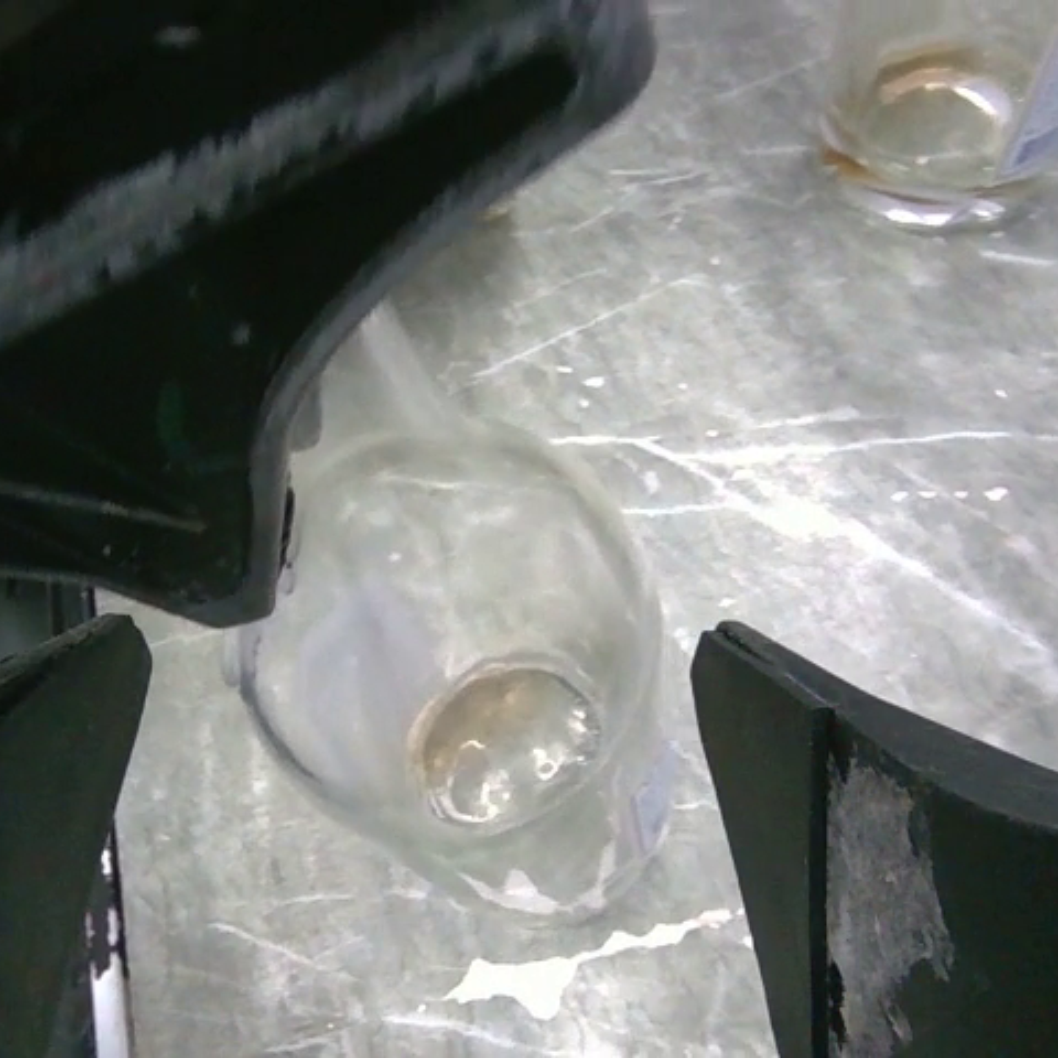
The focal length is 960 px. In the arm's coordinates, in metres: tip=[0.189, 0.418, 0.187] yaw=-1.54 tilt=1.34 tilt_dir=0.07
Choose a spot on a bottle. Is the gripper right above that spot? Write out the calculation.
Bottle: at (959, 78)
Where the gripper would land: (416, 644)
Gap right in the picture ≈ 0.184 m
Gap up in the picture ≈ 0.278 m
Picture right, in the arm's axes = (cos(yaw), sin(yaw)) = (cos(-1.54), sin(-1.54)) = (0.031, -1.000)
Picture up, in the arm's axes = (-sin(yaw), cos(yaw)) = (1.000, 0.031)
Move = gap right × picture right + gap up × picture up = 0.184 × (0.031, -1.000) + 0.278 × (1.000, 0.031) = (0.284, -0.175) m
New position = tip + move = (0.189, 0.418) + (0.284, -0.175) = (0.473, 0.243) m
Length of the move = √(0.284² + (-0.175)²) = 0.334 m
Lined up (within 0.02 m)? 0.334 ≥ 0.02, so no
